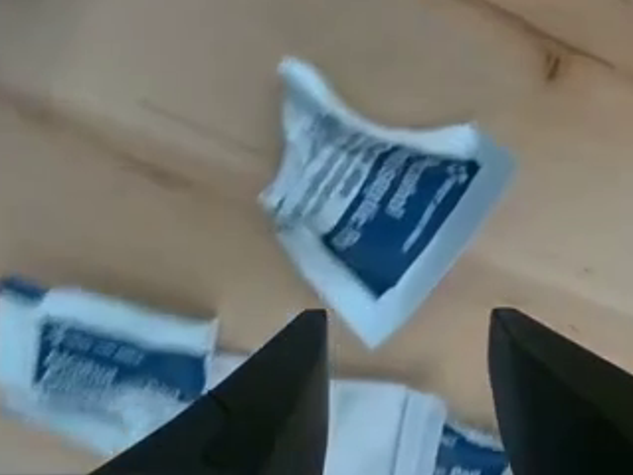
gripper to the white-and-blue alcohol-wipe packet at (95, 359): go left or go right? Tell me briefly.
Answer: Left, as far as I can tell.
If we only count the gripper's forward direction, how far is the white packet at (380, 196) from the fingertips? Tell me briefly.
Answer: Something like 21 millimetres.
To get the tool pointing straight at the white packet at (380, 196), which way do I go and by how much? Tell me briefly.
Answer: 7 millimetres left and 19 millimetres up.
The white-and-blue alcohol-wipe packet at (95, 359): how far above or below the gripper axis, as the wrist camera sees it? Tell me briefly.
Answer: 20 millimetres down in the tool frame.
